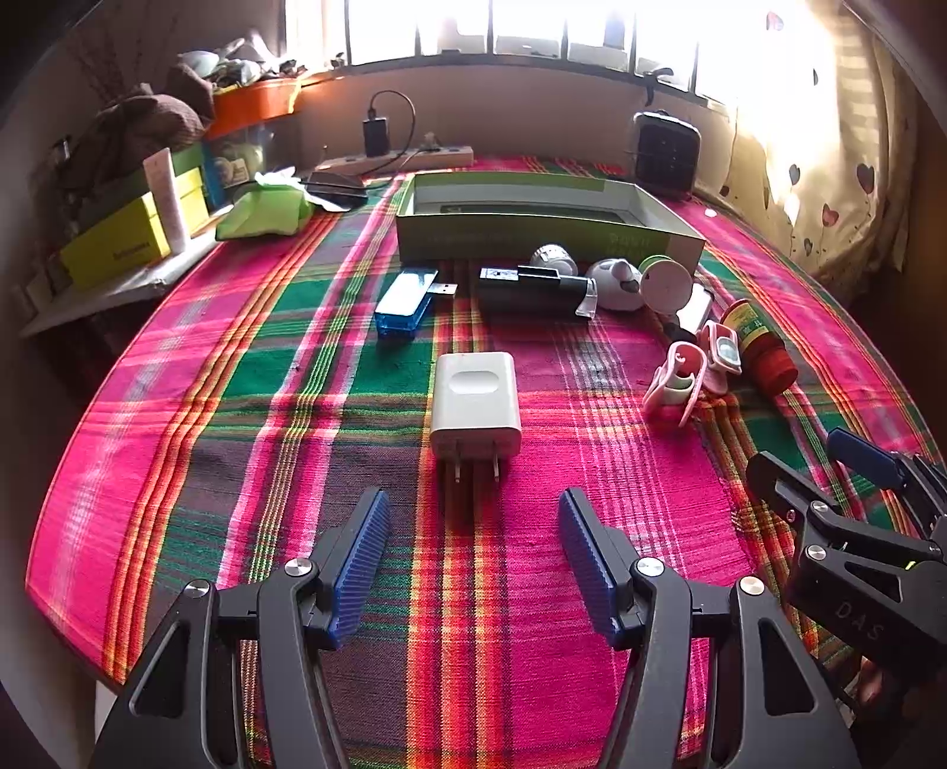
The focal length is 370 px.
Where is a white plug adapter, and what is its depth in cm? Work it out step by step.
Location: (474, 414)
Opposite edges: (431, 416), (519, 414)
Size in the image = √((519 − 431)² + (416 − 414)²) = 88 px
Physical size ≈ 3.1 cm
Distance = focal length × physical size / size in the image = 370 × 3.1 / 88 = 13.0 cm
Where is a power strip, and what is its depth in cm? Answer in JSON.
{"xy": [448, 156], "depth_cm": 47.1}
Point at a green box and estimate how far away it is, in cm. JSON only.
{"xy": [495, 217], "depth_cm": 22.0}
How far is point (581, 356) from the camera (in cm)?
17.9
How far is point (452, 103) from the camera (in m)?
0.52
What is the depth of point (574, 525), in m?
0.10
